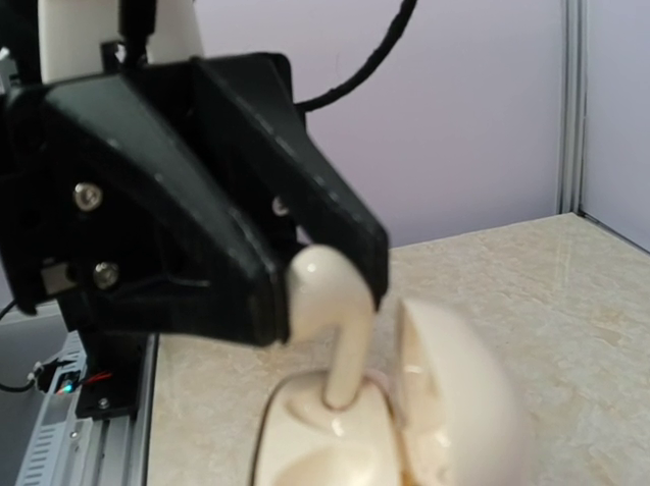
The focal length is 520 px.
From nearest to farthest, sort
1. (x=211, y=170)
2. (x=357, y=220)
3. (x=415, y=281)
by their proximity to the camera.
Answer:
(x=357, y=220) → (x=211, y=170) → (x=415, y=281)

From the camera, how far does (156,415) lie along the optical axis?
0.514 meters

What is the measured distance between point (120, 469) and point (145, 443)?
0.038 m

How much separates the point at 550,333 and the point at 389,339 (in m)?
0.188

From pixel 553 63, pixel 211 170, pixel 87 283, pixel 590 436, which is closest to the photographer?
pixel 87 283

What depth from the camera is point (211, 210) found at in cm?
8.6

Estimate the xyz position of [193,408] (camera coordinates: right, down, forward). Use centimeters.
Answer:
(-13.7, 17.3, 52.2)

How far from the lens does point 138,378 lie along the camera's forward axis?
0.558m

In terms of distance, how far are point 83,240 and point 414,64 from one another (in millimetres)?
733

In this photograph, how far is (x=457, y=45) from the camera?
77.4 centimetres

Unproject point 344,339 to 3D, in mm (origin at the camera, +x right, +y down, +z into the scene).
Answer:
(3, 17, 92)

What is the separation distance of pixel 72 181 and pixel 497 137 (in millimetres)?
835

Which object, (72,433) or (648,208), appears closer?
(72,433)

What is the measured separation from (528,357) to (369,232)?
1.677 ft

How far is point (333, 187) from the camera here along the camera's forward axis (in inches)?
3.78

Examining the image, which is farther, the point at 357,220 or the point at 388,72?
the point at 388,72

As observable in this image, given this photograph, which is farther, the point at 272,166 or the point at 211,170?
the point at 211,170

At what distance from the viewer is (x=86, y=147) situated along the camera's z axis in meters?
0.101

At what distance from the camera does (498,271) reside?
0.718 meters

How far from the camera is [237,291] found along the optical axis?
0.084m

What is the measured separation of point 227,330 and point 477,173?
83.3 centimetres

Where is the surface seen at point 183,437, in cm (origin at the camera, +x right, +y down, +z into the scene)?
(-13.8, 19.0, 48.1)

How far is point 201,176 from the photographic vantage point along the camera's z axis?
0.300ft
